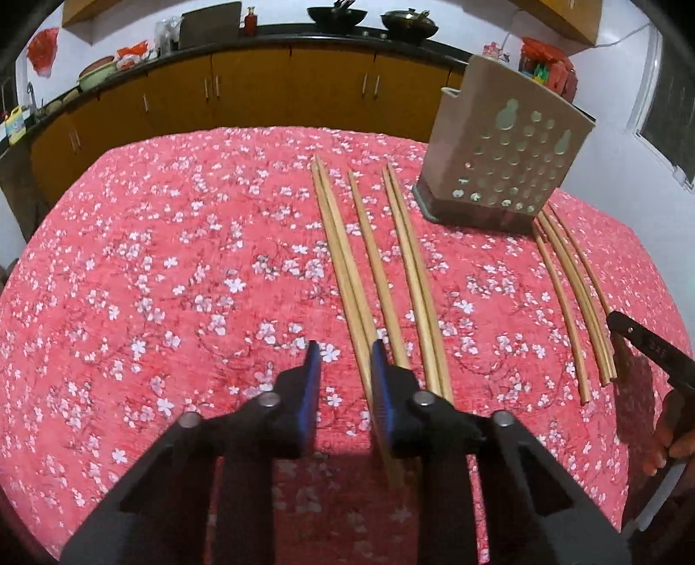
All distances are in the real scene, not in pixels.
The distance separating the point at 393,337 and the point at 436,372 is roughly 3.0 cm.
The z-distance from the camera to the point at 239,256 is 16.4 cm.
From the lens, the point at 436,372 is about 12.9 cm away.
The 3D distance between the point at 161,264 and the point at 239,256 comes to 5.9 cm.
